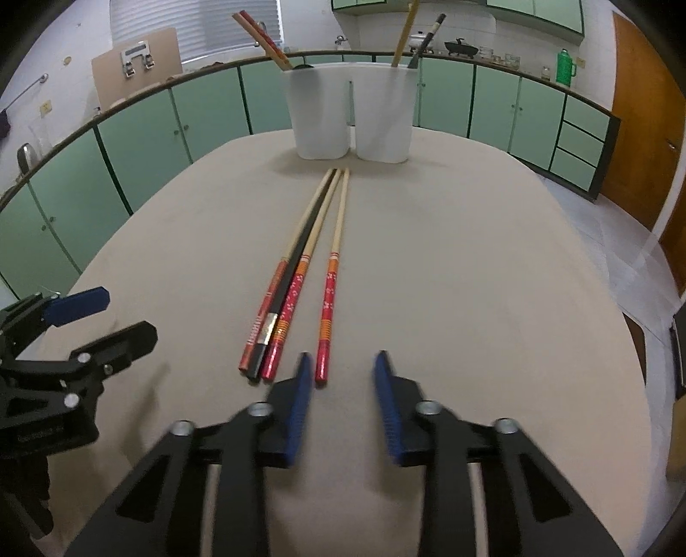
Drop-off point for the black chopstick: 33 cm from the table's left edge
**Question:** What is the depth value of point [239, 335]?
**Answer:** 5.5 inches.

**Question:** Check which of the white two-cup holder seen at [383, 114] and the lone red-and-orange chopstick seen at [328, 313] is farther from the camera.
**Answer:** The white two-cup holder.

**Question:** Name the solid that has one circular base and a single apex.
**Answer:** A cone.

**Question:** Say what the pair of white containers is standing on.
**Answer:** The pair of white containers is standing on the pale table.

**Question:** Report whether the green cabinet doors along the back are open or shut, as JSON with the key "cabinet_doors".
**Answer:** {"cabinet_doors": "shut"}

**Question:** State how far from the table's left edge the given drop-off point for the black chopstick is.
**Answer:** The drop-off point is 33 cm from the table's left edge.

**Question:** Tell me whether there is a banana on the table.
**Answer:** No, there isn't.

